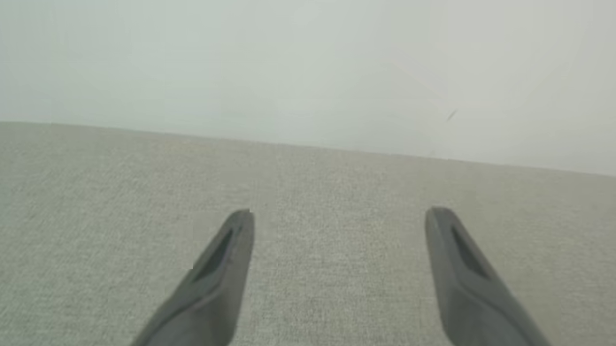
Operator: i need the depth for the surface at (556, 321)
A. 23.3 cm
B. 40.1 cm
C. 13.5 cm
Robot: A
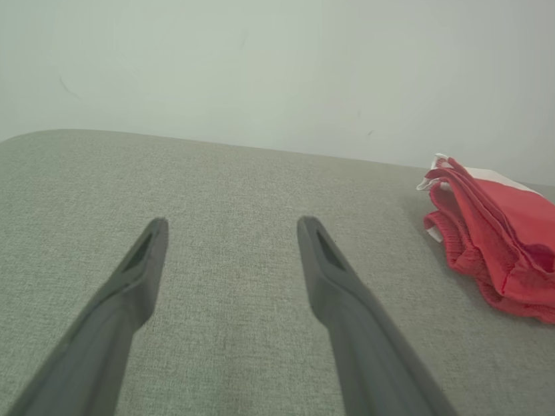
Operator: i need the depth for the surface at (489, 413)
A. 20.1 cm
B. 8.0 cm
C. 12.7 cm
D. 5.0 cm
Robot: A
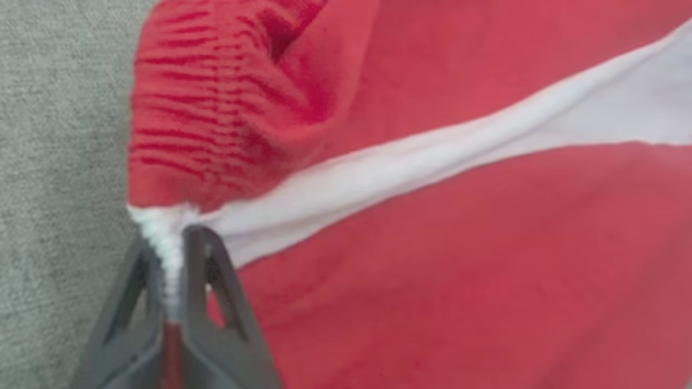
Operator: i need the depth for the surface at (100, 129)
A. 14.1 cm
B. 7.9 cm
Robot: A
